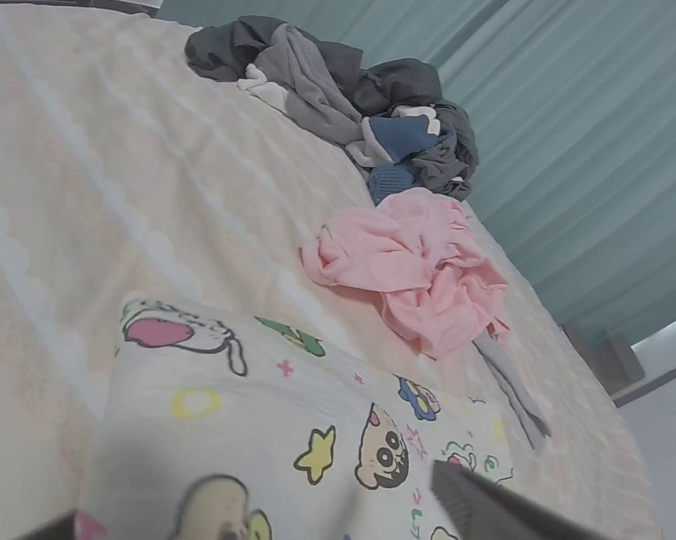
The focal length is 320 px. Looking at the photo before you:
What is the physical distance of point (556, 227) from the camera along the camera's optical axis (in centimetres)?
135.7

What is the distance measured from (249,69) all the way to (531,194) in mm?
1344

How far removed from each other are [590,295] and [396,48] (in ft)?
4.955

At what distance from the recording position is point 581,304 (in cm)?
148.5

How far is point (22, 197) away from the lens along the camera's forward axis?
13.2cm

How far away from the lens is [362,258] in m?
0.282

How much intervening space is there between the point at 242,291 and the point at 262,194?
0.121m

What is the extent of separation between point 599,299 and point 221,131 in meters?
1.893

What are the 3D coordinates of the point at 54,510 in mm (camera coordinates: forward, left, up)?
(72, 106, -88)

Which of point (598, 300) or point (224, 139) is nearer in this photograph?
point (224, 139)

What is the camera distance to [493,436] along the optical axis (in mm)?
248

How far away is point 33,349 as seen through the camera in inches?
3.96

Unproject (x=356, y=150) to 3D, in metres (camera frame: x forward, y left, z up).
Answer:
(0.524, -0.031, 0.198)

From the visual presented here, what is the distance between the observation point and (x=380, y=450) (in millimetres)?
144

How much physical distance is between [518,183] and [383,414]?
1.501m

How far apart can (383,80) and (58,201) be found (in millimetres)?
508

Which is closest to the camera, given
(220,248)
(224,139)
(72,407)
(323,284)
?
(72,407)

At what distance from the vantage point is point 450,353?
0.358 metres

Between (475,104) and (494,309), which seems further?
(475,104)

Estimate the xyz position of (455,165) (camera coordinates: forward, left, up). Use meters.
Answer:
(0.530, -0.200, 0.180)

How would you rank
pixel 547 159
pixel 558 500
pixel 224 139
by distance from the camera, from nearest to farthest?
pixel 224 139 → pixel 558 500 → pixel 547 159

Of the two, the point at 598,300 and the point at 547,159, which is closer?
the point at 547,159

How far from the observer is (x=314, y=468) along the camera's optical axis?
0.111m
